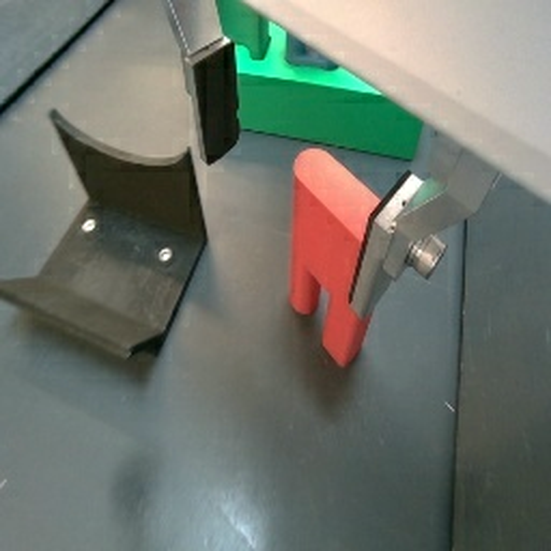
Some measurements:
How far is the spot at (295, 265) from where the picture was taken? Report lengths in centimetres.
22.6 cm
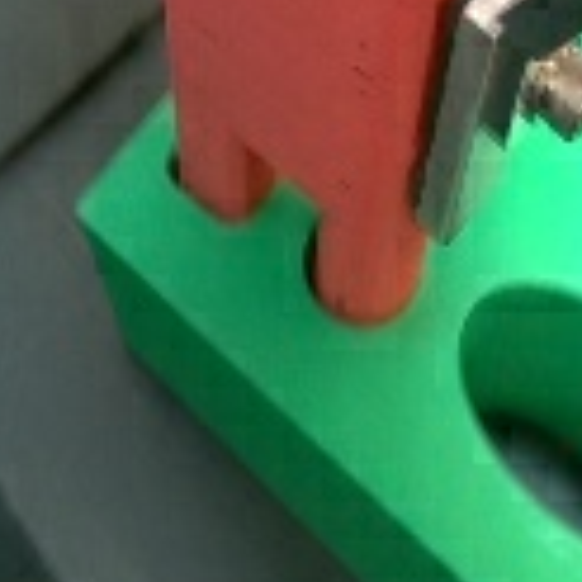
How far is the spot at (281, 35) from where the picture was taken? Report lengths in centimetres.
13.2 cm
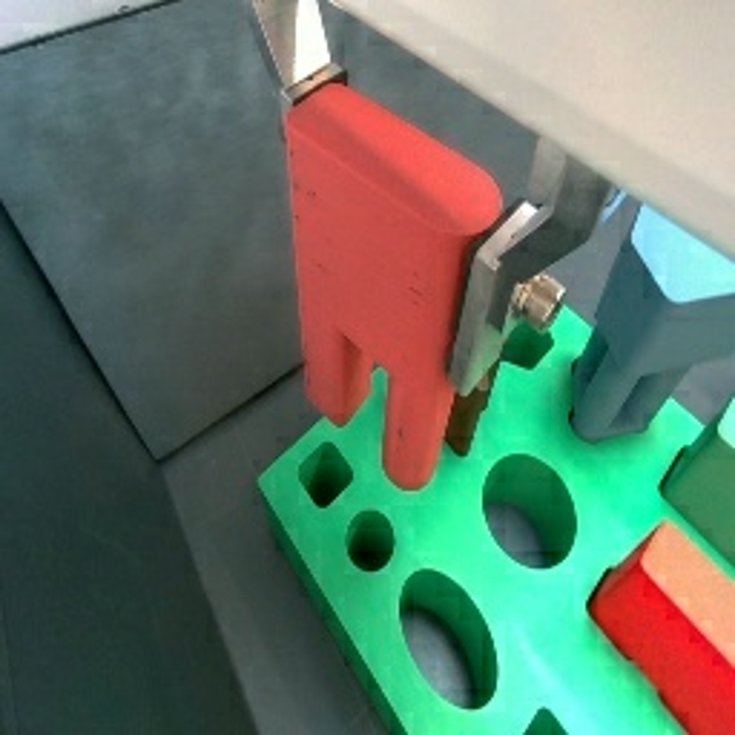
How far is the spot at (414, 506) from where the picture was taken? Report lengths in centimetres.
25.4 cm
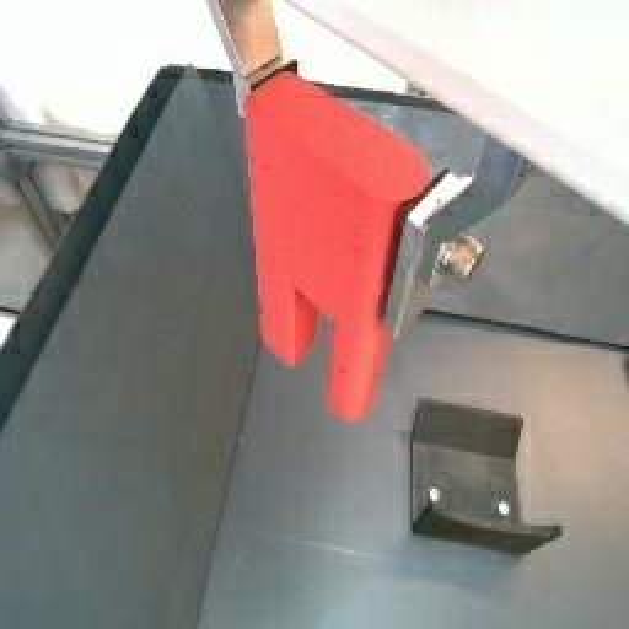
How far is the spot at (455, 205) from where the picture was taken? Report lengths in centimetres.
10.2 cm
